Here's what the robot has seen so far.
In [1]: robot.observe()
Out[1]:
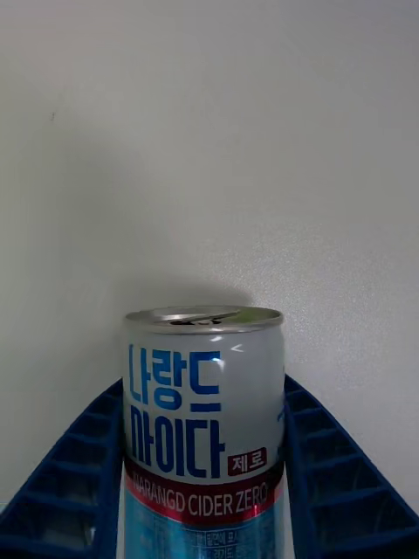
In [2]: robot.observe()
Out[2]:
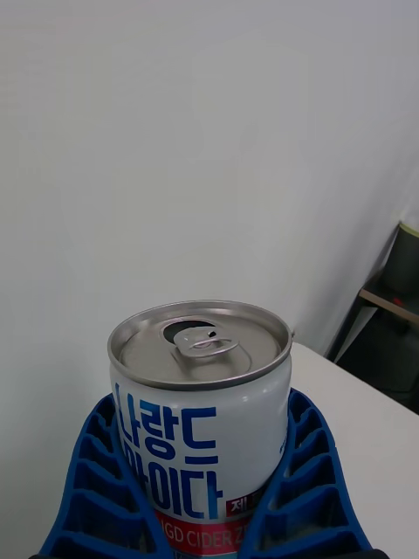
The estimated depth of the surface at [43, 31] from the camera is 155 millimeters.
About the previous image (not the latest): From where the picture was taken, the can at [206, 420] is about 88 millimeters away.
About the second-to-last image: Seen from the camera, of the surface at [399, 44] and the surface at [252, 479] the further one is the surface at [399, 44].
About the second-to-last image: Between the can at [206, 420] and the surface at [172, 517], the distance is 29 millimeters.
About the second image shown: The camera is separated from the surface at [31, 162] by 177 millimeters.
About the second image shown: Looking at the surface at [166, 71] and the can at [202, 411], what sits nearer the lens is the can at [202, 411].
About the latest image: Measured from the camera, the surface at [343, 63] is 382 millimeters away.
